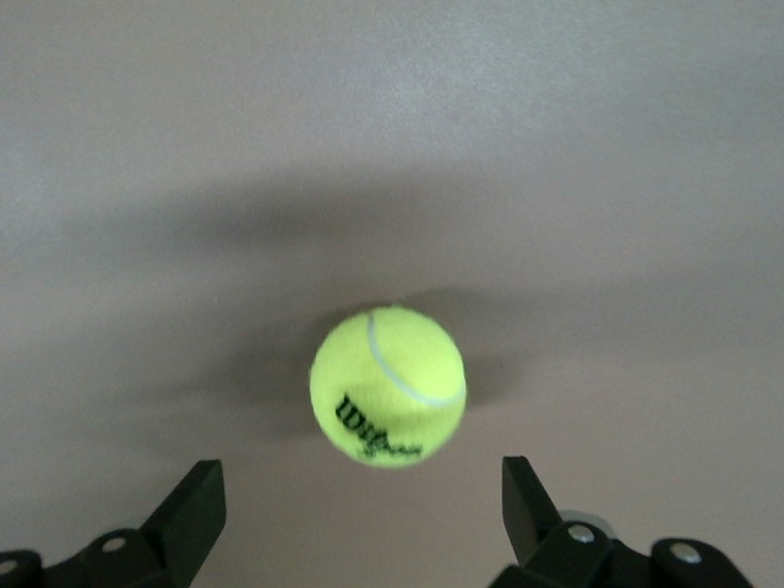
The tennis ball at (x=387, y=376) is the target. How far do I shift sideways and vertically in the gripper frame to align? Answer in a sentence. In the tool frame, pointing the fingers straight at the tennis ball at (x=387, y=376) calls for a shift of 8 mm to the right and 25 mm up.
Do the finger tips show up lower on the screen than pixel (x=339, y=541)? No.
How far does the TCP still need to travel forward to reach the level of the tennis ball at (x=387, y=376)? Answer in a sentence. Along where the gripper points, the separation between its tips and the tennis ball at (x=387, y=376) is 26 mm.
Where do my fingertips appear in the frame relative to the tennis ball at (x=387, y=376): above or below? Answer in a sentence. In the frame, the fingertips are below the tennis ball at (x=387, y=376).
